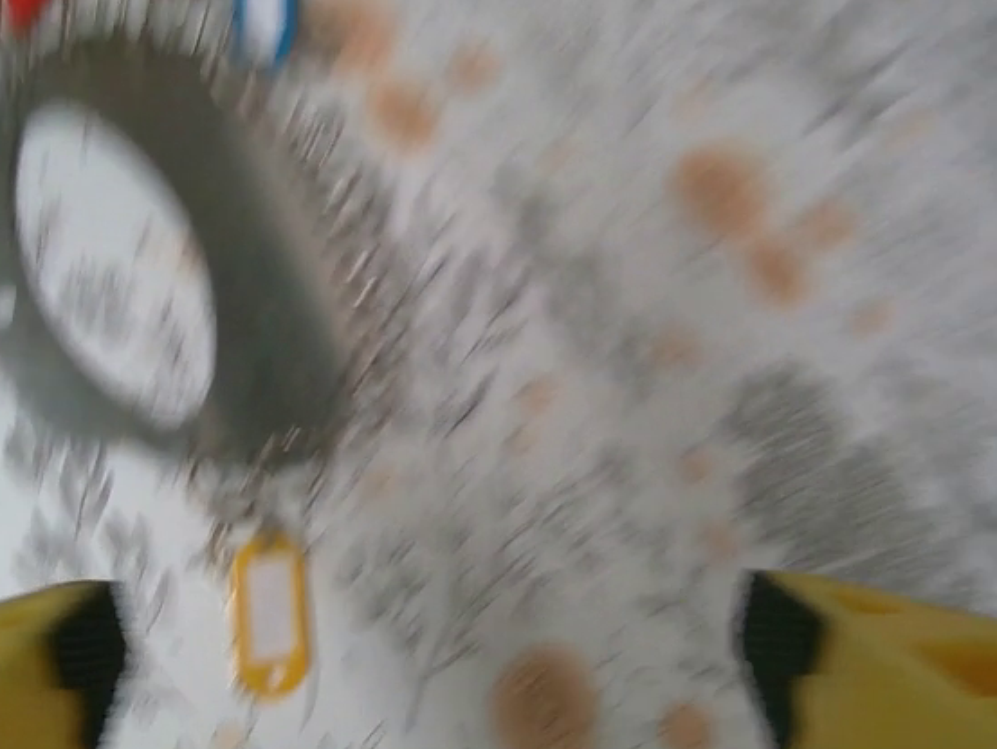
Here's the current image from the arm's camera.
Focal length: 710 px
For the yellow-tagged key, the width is 23 millimetres.
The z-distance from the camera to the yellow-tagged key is 223 millimetres.
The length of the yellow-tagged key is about 50 millimetres.
